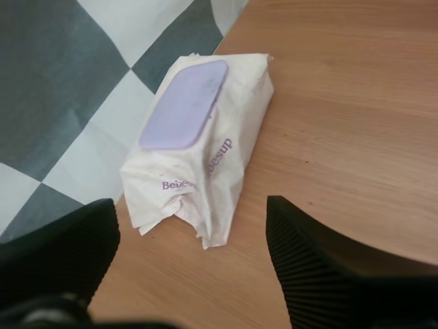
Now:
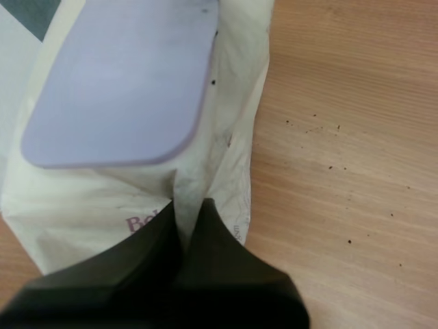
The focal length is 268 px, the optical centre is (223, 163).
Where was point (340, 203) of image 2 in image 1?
[308, 181]
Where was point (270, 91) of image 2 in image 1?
[277, 117]
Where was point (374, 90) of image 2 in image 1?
[345, 114]
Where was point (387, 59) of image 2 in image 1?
[358, 94]
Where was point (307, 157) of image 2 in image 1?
[293, 155]
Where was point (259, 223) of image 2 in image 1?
[259, 190]
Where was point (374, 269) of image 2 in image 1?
[321, 218]
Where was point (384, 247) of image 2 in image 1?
[330, 206]
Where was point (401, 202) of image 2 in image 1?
[347, 182]
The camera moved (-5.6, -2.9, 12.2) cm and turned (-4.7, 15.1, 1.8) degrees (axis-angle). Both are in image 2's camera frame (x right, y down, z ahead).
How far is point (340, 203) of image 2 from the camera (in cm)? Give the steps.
Match in image 1: (308, 181)
Lens distortion: small
With the camera's turn undone = (308, 181) rotated by (4.7, -15.1, -1.8) degrees = (235, 157)
Disparity in x = 235 - 340 = -105 px
Pixels from centre = 235 - 223 = 12 px
Depth = (focal length * move right - pixels from centre * move ahead) / disparity = (268 * (-5.6) - 12 * 12.2) / (-105) = (-1500.8 - 146.4) / (-105) = -1647.2 / (-105) = 15.7 cm
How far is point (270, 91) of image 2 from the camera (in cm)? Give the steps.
Match in image 1: (277, 117)
Lens distortion: small
With the camera's turn undone = (277, 117) rotated by (4.7, -15.1, -1.8) degrees = (204, 94)
Disparity in x = 204 - 270 = -66 px
Pixels from centre = 204 - 223 = -19 px
Depth = (focal length * move right - pixels from centre * move ahead) / disparity = (268 * (-5.6) - (-19) * 12.2) / (-66) = (-1500.8 - (-231.8)) / (-66) = -1269 / (-66) = 19.2 cm
